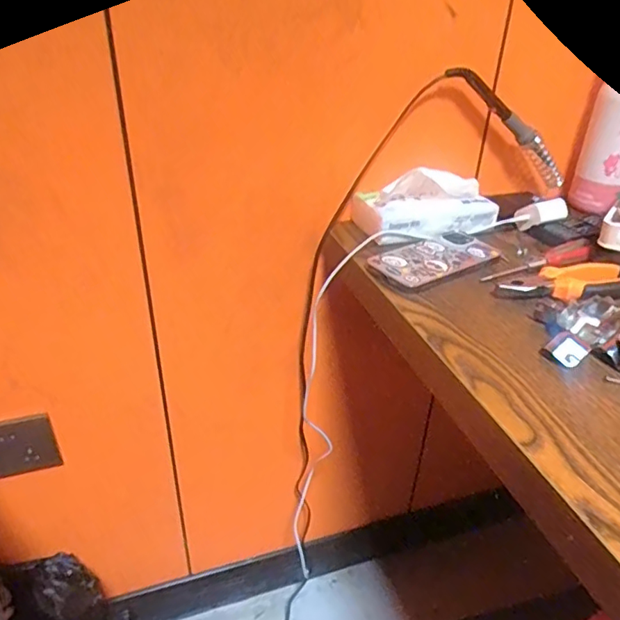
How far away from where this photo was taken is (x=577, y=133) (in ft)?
2.186

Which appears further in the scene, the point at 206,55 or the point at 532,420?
the point at 206,55

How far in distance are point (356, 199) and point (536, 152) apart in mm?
223

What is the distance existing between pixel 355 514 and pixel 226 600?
0.282 meters

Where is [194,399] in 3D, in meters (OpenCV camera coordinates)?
(-0.176, 0.136, 0.808)

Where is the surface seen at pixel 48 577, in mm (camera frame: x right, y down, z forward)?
(-361, 370, 734)

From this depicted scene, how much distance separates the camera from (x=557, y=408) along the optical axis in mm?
380

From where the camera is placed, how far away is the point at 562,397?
38.9 cm

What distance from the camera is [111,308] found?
0.583m

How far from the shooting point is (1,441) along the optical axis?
2.204 ft

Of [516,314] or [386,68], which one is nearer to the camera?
[516,314]

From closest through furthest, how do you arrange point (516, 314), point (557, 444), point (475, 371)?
point (557, 444)
point (475, 371)
point (516, 314)

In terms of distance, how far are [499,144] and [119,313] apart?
0.486m

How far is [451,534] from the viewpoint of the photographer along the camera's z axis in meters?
1.030

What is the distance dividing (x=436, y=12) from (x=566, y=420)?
1.357ft

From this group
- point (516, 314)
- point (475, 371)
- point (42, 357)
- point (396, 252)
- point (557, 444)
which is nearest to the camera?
point (557, 444)

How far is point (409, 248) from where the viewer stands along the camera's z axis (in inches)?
21.88

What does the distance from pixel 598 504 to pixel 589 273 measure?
266 mm

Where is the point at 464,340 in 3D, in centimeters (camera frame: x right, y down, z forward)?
(12.9, 2.6, 44.3)

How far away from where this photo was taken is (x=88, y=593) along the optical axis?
76.0 cm

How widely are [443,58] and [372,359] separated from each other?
0.388 m

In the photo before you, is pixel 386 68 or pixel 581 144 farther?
pixel 581 144

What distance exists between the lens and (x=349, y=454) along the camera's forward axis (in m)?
0.852
